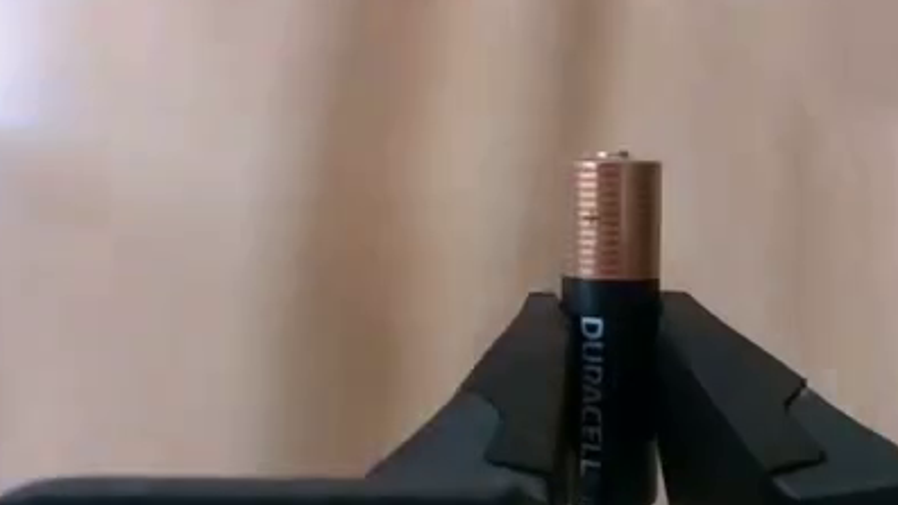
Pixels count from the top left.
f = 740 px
**How far do I shift left or right to line up with the black-and-copper Duracell battery at [608, 279]? Report lengths in centimeters.**
Left by 0.3 cm.

**How far away from the viewer does the black-and-copper Duracell battery at [608, 279] sit? Report lengths in centimeters.**
9.3 cm.

**vertical distance from gripper axis to the black-and-copper Duracell battery at [608, 279] (end-effector frame)? Report lengths in centimeters.**
Up by 1.4 cm.

